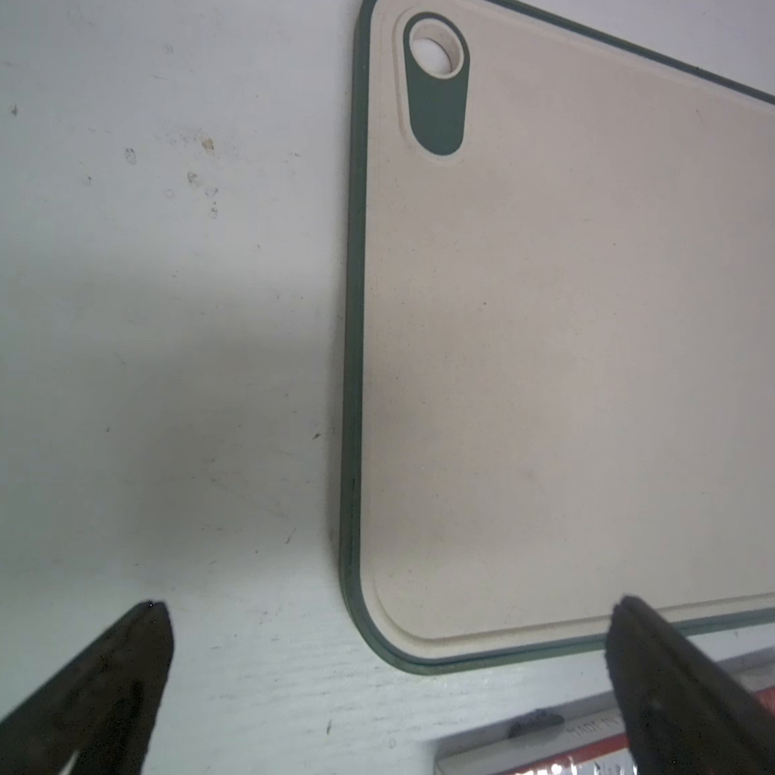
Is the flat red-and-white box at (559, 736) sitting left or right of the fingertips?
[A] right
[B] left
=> [A] right
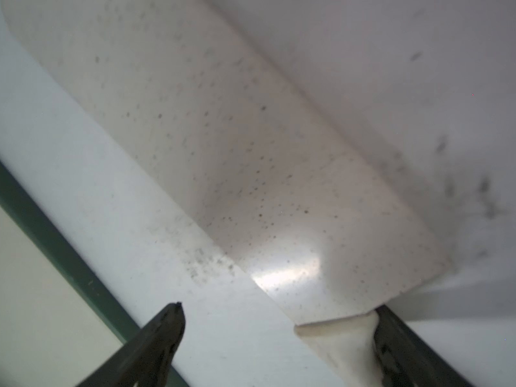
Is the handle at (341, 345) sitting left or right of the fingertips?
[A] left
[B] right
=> [B] right
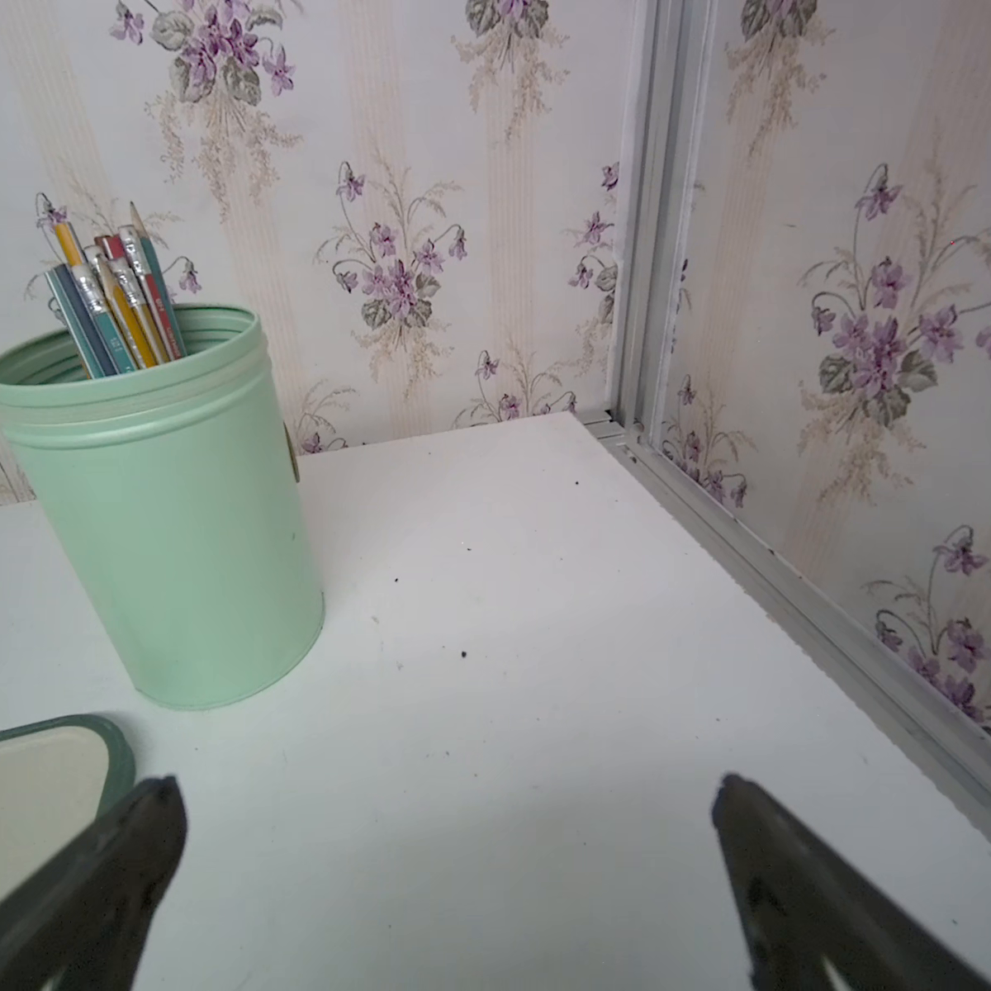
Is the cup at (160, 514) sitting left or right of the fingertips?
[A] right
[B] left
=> [B] left
